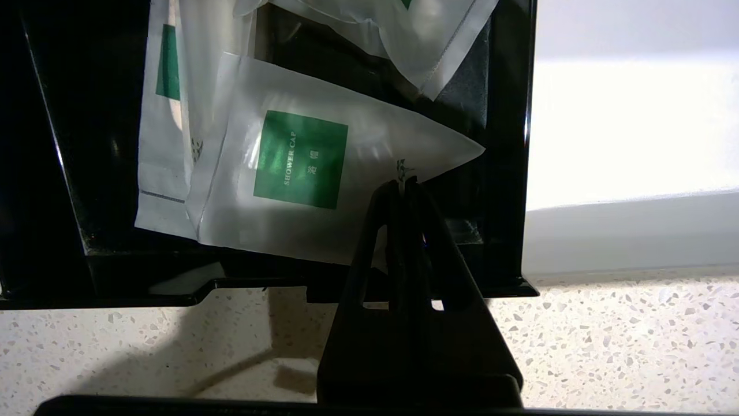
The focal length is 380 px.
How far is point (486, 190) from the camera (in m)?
0.16
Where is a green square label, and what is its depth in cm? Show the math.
Position in the image: (303, 140)
Edges: (293, 202), (307, 116)
Apparent size = √((307 - 293)² + (202 - 116)²) = 87 px
Physical size ≈ 3.4 cm
Depth = focal length · physical size / apparent size = 380 · 3.4 / 87 = 14.9 cm
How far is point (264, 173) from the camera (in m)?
0.15
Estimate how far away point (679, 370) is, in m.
0.20
